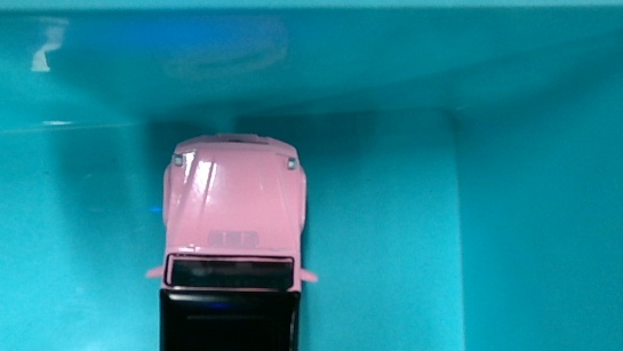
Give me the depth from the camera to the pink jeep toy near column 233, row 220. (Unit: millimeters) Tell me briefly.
I'd say 153 mm.

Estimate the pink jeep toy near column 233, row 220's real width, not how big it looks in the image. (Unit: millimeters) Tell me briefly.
50 mm wide.

